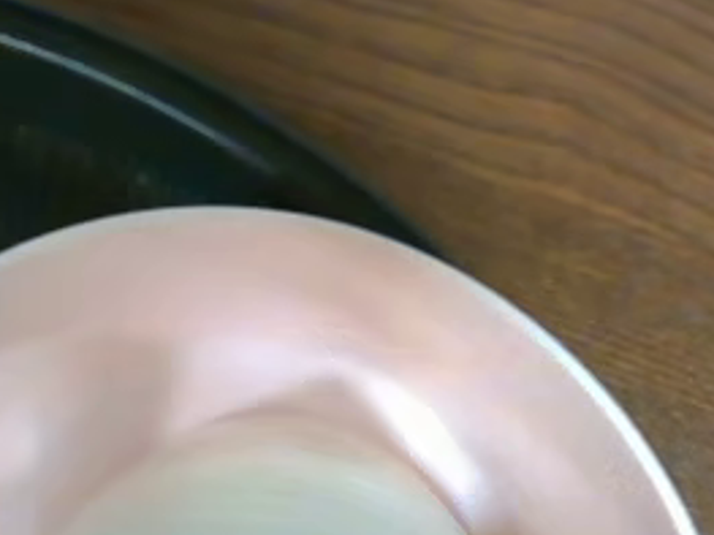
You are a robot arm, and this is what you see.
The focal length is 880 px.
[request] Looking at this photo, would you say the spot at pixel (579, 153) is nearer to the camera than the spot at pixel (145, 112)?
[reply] Nope.
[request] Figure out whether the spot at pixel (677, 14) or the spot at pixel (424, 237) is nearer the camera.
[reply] The spot at pixel (424, 237).
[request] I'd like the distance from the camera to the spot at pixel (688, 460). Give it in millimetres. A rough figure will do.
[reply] 161 mm.
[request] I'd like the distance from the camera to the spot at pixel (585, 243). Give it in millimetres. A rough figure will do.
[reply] 167 mm.
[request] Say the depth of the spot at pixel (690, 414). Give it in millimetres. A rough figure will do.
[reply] 162 mm.
